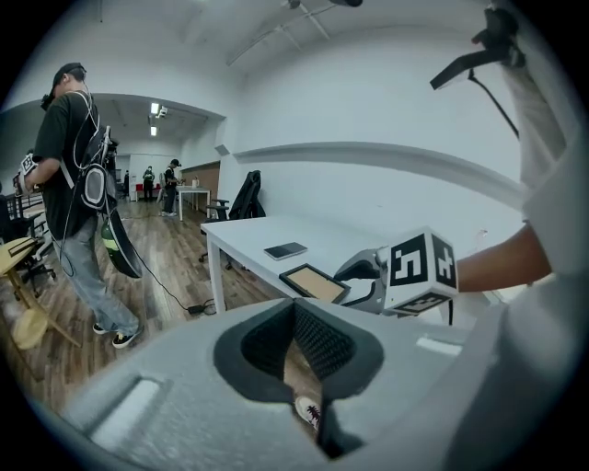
Of point column 270, row 280 and the dark phone at column 284, row 249, the one in front from the camera's view is point column 270, row 280.
Comparing point column 213, row 226 and point column 375, row 294, the more distant object is point column 213, row 226.
Looking at point column 205, row 303 and point column 177, row 218, the one further back is point column 177, row 218.
Looking through the camera, point column 384, row 231 is about 1098 millimeters away.
From where the picture was taken, point column 343, row 181 is about 1255 millimeters away.
